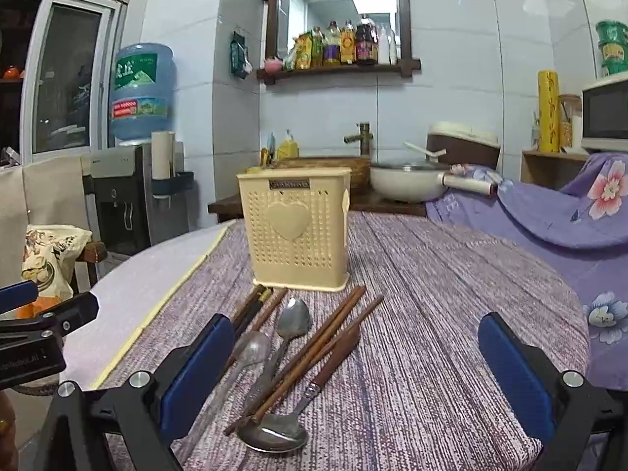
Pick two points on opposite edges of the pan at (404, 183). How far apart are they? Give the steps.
True span ≈ 11.7 cm
Edges: (433, 163), (433, 199)
Apparent span = 199 − 163 = 36 px
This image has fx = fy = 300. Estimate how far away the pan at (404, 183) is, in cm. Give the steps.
Depth = focal length × true span ÷ apparent span = 300 × 11.7 ÷ 36 = 97.5 cm
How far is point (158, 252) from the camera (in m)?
0.529
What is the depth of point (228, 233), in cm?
64.5
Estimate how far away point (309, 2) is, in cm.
122.8
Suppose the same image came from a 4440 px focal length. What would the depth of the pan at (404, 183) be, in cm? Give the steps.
Depth = focal length × true span ÷ apparent span = 4440 × 11.7 ÷ 36 = 1443.0 cm
